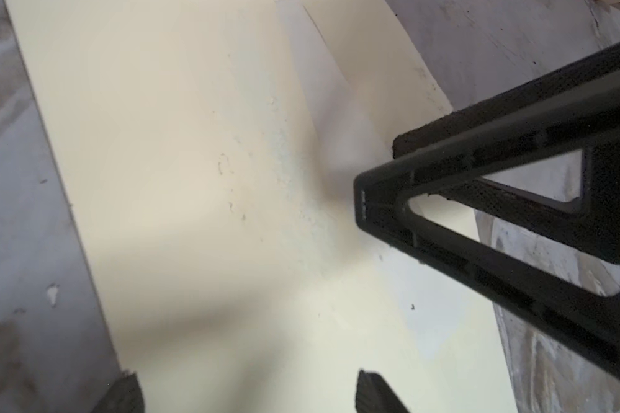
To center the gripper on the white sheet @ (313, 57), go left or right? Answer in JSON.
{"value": "right"}
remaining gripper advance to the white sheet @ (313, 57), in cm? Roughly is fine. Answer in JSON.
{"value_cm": 10}
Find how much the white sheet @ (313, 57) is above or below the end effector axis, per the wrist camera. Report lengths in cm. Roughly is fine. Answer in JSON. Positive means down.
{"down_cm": -5}
